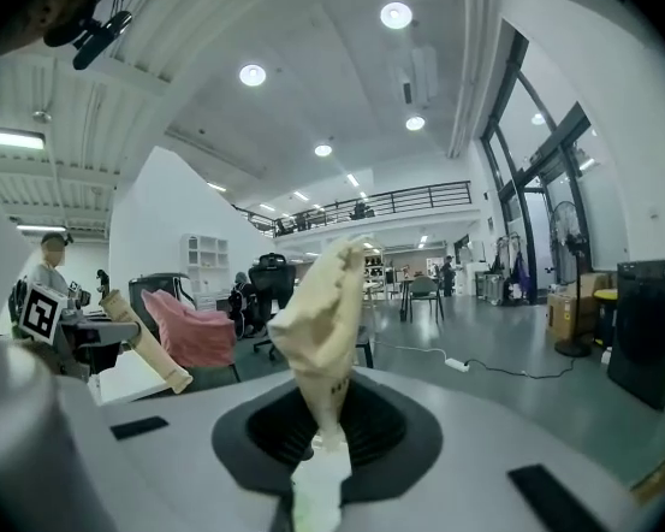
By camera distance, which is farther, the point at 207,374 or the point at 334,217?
the point at 334,217

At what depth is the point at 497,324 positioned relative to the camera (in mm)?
2003

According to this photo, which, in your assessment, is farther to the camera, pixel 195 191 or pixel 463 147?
pixel 463 147

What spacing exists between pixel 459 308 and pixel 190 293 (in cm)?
470.0

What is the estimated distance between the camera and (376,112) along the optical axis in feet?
13.818

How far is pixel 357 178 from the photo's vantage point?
7023 mm

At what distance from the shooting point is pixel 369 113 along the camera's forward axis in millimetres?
4282

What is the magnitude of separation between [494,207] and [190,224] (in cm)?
676.5

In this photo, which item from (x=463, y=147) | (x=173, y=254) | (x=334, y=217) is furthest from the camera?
(x=334, y=217)

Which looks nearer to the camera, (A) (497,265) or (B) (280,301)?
(B) (280,301)

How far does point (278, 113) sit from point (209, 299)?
512.3 centimetres

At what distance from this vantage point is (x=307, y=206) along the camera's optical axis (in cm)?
879.3

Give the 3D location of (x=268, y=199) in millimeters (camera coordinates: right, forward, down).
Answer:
(-3086, 8366, -3273)

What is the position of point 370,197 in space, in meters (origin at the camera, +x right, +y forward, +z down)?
(1.318, 6.028, -2.350)

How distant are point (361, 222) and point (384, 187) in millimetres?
1529

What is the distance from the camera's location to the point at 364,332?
4.380ft

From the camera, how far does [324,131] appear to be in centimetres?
499.1

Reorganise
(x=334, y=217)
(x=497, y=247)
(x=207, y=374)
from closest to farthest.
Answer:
(x=207, y=374) → (x=497, y=247) → (x=334, y=217)

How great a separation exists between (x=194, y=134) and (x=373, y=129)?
18.500ft

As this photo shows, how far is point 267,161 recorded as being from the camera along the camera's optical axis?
618.6 cm

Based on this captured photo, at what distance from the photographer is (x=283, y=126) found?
4.713 meters

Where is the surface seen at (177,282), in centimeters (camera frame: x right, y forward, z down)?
(-188.3, 180.5, 17.1)

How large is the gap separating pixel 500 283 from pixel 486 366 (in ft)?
9.532
